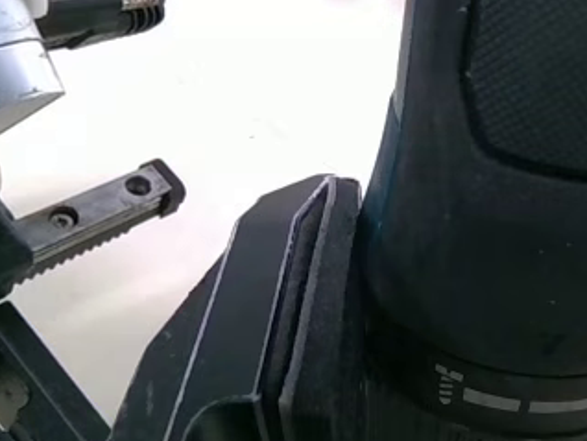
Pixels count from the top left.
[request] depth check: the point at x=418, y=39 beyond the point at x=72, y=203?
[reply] No
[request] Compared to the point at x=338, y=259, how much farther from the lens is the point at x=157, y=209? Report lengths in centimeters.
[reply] 10.0 centimeters
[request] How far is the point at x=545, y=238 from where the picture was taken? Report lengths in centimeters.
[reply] 6.9 centimeters
